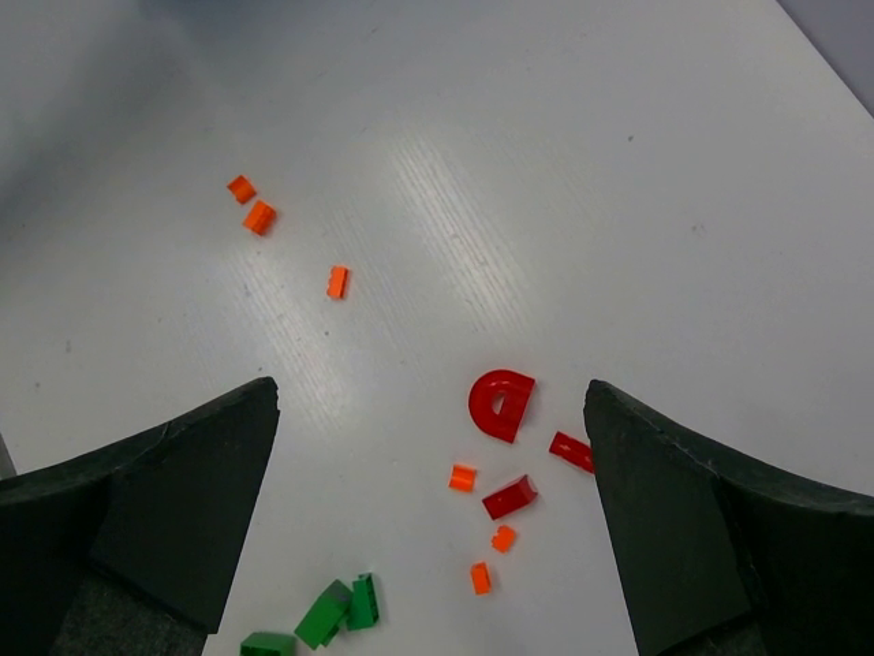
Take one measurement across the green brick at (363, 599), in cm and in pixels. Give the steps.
Actual span ≈ 3.4 cm
Edges: (363, 574), (363, 627)
Apparent span = 627 − 574 = 53 px
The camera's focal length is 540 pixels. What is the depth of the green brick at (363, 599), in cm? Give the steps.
Depth = focal length × actual span ÷ apparent span = 540 × 3.4 ÷ 53 = 34.6 cm
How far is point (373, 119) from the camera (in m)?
0.427
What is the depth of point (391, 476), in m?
0.388
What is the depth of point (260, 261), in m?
0.424
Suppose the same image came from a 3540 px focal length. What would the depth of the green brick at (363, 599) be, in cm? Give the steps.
Depth = focal length × actual span ÷ apparent span = 3540 × 3.4 ÷ 53 = 227.1 cm
